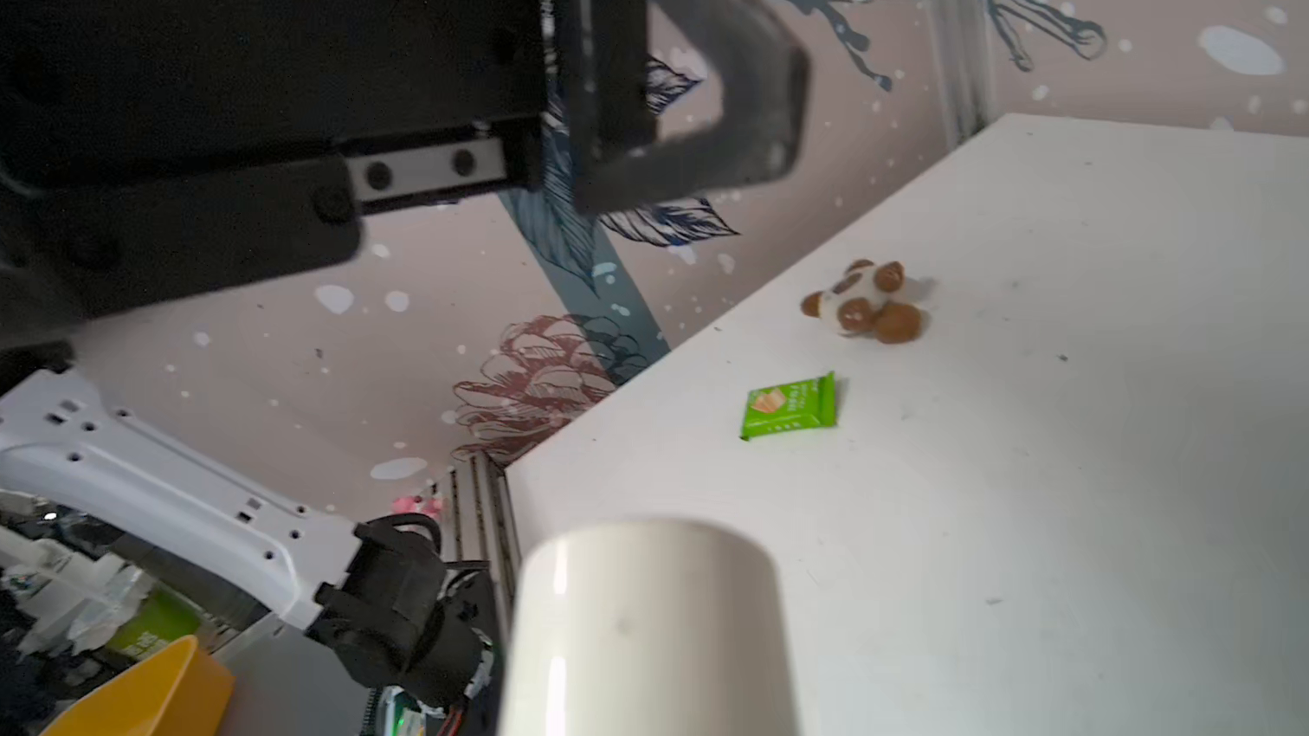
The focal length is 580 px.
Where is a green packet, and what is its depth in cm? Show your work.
Position in the image: (799, 405)
Edge pixels: (745, 413), (834, 398)
Apparent span = √((834 - 745)² + (413 - 398)²) = 90 px
Real span ≈ 7.7 cm
Depth = focal length · real span / apparent span = 580 · 7.7 / 90 = 49.6 cm
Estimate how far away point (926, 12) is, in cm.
66.6
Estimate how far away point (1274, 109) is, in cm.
46.8
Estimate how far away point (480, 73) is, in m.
0.126
